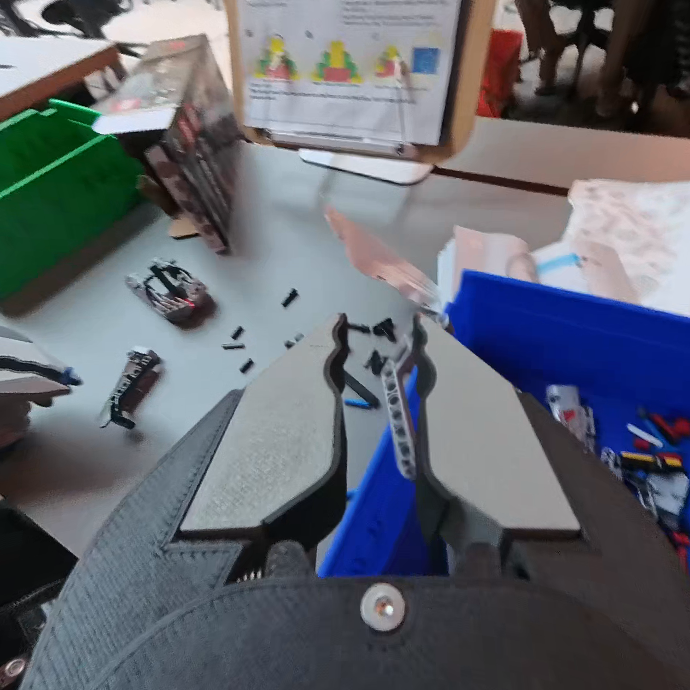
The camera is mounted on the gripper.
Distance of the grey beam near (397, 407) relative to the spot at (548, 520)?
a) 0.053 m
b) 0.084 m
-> b
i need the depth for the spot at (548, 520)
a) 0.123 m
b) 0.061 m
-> b
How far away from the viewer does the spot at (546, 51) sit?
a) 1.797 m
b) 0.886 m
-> a
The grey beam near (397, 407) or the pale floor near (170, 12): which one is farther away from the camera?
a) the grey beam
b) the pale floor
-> b
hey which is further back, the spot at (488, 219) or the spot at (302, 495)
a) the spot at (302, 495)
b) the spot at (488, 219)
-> b
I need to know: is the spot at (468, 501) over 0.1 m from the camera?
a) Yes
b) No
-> b
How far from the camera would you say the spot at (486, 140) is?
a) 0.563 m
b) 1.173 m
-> a
